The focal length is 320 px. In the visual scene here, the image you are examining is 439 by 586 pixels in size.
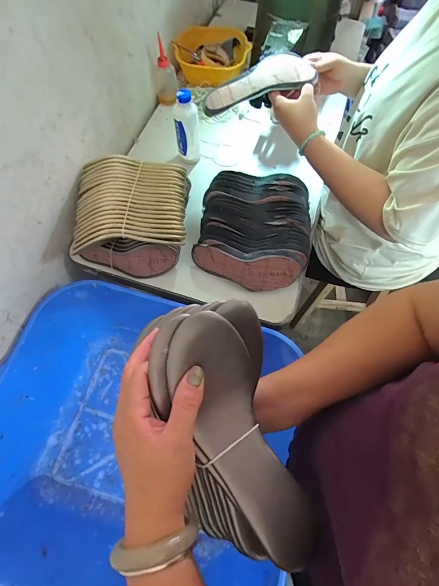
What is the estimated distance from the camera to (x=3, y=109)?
490mm

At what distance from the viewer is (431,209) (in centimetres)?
48.1

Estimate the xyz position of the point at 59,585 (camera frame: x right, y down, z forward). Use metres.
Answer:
(-0.258, 0.470, 0.526)

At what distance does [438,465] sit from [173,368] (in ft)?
0.636

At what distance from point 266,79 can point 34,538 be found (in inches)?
37.03

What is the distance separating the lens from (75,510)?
666 mm

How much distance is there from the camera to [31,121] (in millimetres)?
543

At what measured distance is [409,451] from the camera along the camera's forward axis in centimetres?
20.4

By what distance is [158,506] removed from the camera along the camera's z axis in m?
0.252

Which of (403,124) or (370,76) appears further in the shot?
(370,76)

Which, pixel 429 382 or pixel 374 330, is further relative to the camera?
pixel 374 330

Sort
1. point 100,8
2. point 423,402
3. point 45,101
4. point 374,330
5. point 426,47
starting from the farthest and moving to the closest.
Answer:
1. point 100,8
2. point 45,101
3. point 426,47
4. point 374,330
5. point 423,402

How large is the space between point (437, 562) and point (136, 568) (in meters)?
0.197

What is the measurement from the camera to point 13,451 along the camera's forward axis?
639mm

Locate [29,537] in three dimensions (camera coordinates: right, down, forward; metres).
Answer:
(-0.339, 0.436, 0.582)

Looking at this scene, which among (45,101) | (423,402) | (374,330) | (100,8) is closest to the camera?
(423,402)

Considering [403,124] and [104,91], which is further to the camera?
[104,91]

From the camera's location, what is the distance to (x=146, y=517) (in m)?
0.251

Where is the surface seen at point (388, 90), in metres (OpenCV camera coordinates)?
(0.288, -0.344, 0.524)

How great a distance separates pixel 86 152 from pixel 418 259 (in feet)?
2.551

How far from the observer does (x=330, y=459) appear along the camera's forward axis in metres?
0.310

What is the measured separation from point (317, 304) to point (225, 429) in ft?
3.287

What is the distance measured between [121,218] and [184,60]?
0.632m
